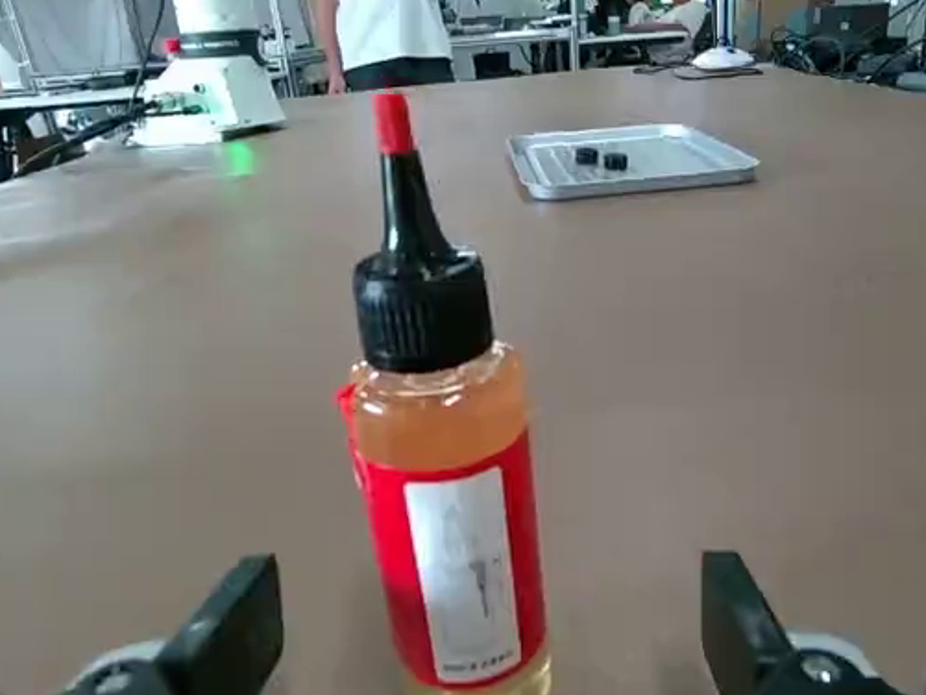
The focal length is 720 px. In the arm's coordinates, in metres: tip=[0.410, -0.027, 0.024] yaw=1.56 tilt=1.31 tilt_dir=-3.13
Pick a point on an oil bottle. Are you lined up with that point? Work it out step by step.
Oil bottle: at (448, 542)
Spot straight below the gripper: (509, 657)
Gap right in the image ≈ -0.006 m
Gap up in the image ≈ -0.023 m, after correcting for the viewing angle (in raw pixels, the point is above the landing spot)
Image right, in the arm's axes = (cos(yaw), sin(yaw)) = (cos(1.56), sin(1.56)) = (0.011, 1.000)
Image up, in the arm's axes = (-sin(yaw), cos(yaw)) = (-1.000, 0.011)
Move = gap right × image right + gap up × image up = -0.006 × (0.011, 1.000) + (-0.023) × (-1.000, 0.011) = (0.023, -0.006) m
Target = tip + move = (0.410, -0.027) + (0.023, -0.006) = (0.433, -0.033) m
Distance to move = √(0.023² + (-0.006)²) = 0.024 m
Lined up (within 0.02 m)? 0.024 ≥ 0.02, so no
